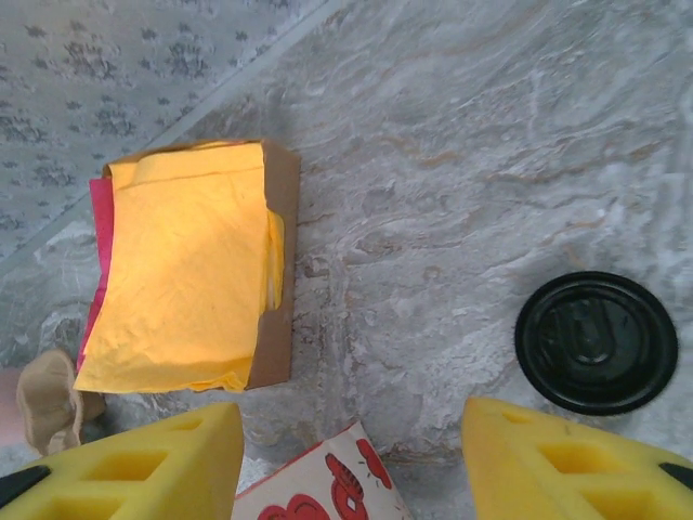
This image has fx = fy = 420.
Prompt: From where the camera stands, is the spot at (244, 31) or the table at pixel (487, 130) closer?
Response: The table at pixel (487, 130).

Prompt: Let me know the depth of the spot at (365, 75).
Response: 376 mm.

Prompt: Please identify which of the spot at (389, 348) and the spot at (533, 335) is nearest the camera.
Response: The spot at (533, 335).

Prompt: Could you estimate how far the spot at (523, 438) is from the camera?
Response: 71 mm.

